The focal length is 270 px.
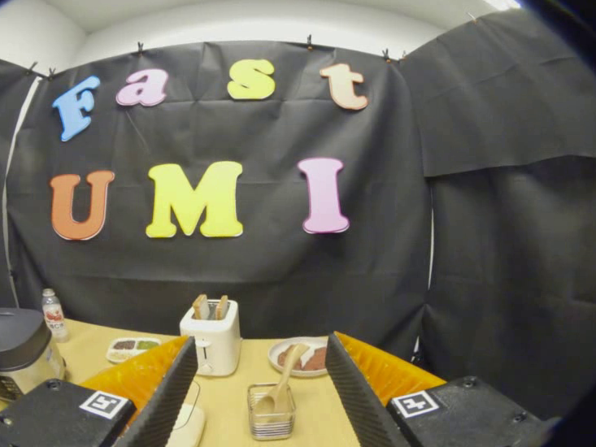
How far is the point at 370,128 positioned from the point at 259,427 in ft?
3.784

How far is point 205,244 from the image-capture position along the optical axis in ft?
2.843

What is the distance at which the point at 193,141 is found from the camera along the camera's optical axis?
2.984ft

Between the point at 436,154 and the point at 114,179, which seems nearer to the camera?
the point at 114,179

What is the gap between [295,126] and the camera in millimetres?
989

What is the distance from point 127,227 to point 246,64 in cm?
97.2

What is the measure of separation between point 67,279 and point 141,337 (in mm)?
450

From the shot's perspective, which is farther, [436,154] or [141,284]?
[436,154]

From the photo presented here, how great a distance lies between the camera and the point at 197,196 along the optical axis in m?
0.892

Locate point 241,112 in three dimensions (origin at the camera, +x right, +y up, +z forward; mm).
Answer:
(-214, 518, 957)

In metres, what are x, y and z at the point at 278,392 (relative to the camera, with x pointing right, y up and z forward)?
(-0.021, -0.338, 0.371)

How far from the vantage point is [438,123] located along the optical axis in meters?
0.932

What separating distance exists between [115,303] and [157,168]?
609 mm

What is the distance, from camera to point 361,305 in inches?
36.09

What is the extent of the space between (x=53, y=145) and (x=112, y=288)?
30.94 inches

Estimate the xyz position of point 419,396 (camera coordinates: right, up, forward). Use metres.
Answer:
(0.047, -0.068, 0.066)

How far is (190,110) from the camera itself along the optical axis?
91.2 centimetres

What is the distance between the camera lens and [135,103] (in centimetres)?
82.5

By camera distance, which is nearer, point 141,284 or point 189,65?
point 141,284

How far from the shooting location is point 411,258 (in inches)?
37.93

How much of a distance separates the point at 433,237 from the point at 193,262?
953mm
